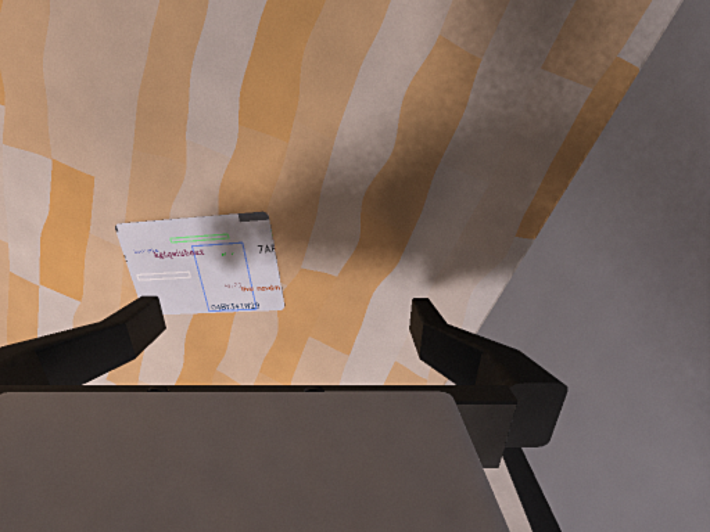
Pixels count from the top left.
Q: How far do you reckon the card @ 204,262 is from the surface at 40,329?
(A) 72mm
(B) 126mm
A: B
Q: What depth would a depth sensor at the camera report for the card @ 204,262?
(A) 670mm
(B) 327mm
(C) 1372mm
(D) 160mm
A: D
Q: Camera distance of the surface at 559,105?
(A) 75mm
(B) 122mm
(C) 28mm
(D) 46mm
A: B
